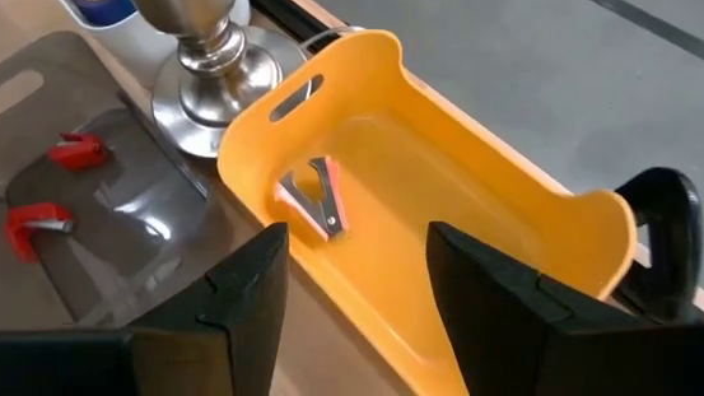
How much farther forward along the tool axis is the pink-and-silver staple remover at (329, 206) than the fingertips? 6.4 in
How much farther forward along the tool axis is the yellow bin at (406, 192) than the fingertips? 7.0 in
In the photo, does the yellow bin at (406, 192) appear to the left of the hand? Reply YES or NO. NO
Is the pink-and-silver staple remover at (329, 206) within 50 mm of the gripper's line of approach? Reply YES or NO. NO
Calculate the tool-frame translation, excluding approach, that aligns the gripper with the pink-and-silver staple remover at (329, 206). left: 0.3 in; down: 2.8 in
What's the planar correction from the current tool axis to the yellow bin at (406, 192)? right: 1.9 in; down: 2.6 in
